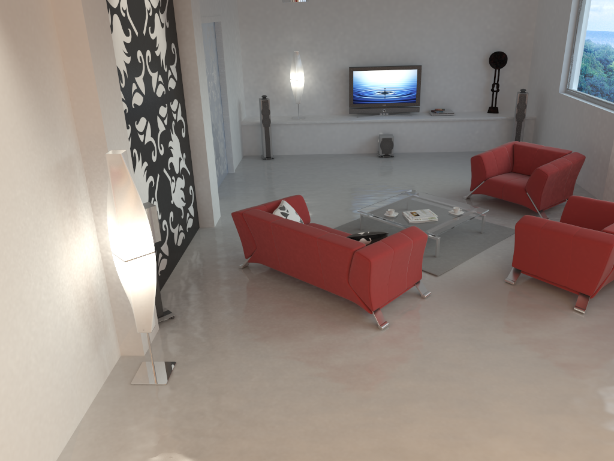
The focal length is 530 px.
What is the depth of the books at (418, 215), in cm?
629.7
